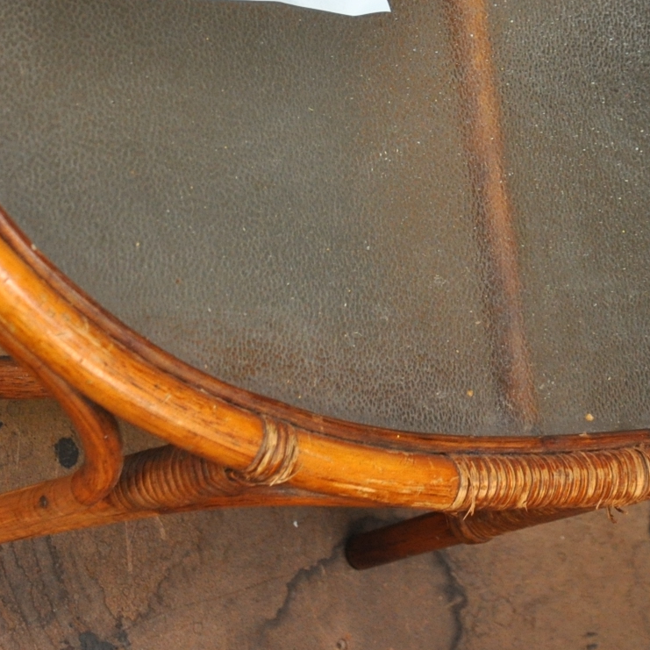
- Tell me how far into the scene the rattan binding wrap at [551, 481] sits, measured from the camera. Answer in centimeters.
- about 69.8 cm
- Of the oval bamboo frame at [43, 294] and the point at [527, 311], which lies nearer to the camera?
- the oval bamboo frame at [43, 294]
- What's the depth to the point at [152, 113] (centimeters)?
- about 69.7 cm
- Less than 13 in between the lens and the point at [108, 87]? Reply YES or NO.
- NO
